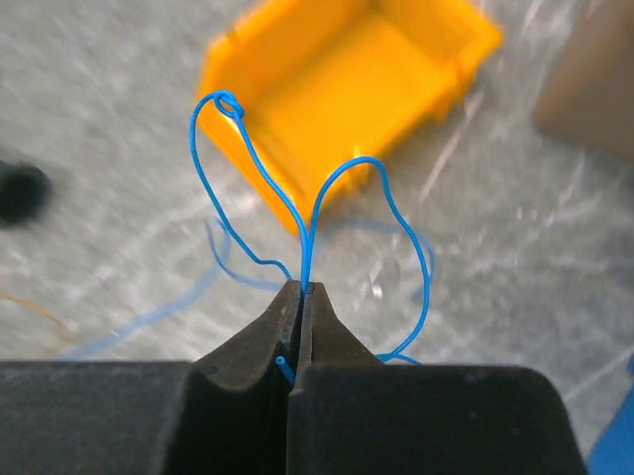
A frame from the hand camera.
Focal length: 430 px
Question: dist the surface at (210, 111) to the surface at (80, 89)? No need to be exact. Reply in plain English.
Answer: The estimated distance from the surface at (80, 89) to the surface at (210, 111) is 14 centimeters.

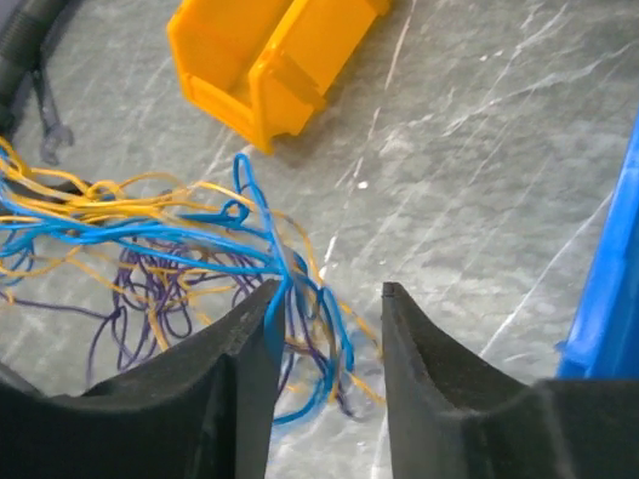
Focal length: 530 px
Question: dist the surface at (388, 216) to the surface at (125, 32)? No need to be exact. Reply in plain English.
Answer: The estimated distance from the surface at (125, 32) to the surface at (388, 216) is 41 centimeters.

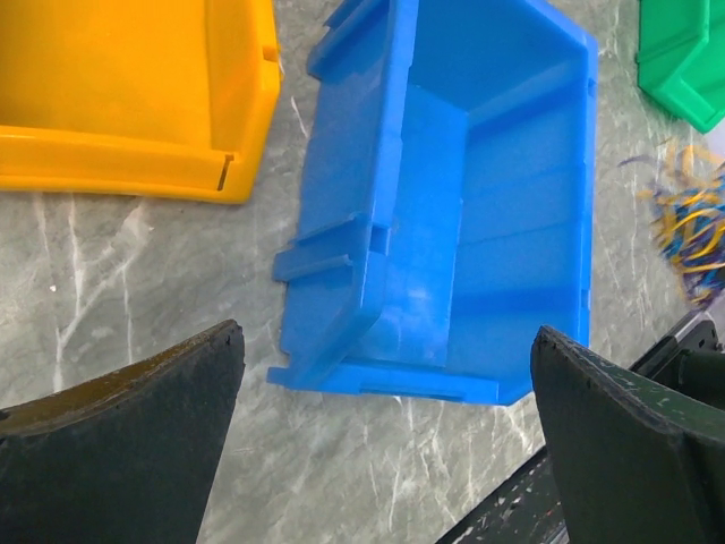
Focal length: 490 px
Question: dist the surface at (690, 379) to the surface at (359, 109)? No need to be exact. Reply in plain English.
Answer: The estimated distance from the surface at (359, 109) to the surface at (690, 379) is 47 centimeters.

